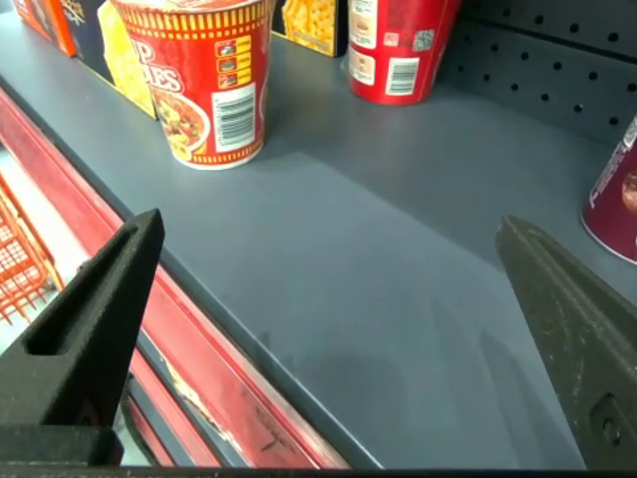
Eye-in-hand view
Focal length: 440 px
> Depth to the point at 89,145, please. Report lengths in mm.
287
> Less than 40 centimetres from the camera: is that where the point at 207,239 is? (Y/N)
Y.
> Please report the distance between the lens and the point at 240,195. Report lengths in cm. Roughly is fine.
25
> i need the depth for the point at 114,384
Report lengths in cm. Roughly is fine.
9
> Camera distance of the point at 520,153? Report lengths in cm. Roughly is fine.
27
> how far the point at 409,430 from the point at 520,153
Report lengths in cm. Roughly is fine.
19
